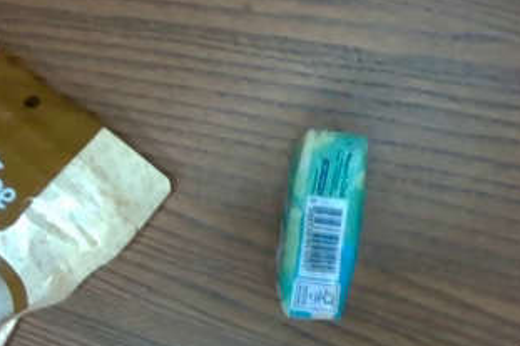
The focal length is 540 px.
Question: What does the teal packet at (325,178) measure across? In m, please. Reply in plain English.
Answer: Something like 0.030 m.

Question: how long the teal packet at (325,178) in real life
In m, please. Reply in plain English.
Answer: Probably 0.073 m.

